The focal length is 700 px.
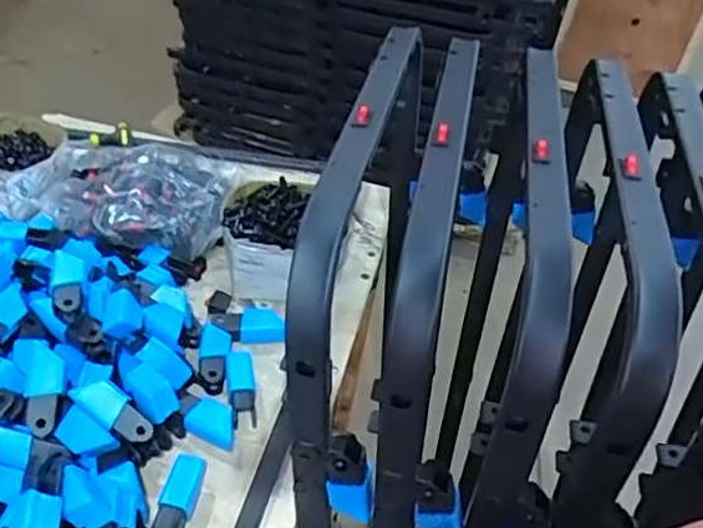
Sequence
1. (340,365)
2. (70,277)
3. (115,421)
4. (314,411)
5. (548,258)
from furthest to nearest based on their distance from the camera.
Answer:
(340,365) > (70,277) > (115,421) > (314,411) > (548,258)

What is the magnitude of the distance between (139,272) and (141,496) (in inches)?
13.05

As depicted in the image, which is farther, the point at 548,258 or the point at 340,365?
the point at 340,365

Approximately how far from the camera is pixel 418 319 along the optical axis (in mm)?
484

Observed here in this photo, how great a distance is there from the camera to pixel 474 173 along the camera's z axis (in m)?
0.93

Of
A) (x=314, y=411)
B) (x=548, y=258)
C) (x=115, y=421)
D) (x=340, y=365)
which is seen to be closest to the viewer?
(x=548, y=258)

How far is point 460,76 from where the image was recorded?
0.85 meters

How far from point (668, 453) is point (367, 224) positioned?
2.088 feet

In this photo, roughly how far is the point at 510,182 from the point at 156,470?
630 millimetres

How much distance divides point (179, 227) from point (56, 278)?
0.22 metres

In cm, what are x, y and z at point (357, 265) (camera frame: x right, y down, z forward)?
(0.8, 0.3, 96.5)

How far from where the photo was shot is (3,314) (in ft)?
2.25

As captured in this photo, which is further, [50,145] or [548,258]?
[50,145]

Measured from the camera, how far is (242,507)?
0.66m

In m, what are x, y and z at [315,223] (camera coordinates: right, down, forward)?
(-0.027, -0.030, 0.513)

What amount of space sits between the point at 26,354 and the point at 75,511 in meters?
0.18

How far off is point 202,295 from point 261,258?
11.4cm

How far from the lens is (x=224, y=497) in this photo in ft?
2.17

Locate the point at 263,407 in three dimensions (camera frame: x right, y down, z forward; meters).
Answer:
(-0.095, 0.155, 0.746)

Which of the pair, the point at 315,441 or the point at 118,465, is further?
the point at 118,465

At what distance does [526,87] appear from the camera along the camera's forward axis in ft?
2.74

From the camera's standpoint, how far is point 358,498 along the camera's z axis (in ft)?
1.89

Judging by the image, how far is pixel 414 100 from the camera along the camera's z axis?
966mm
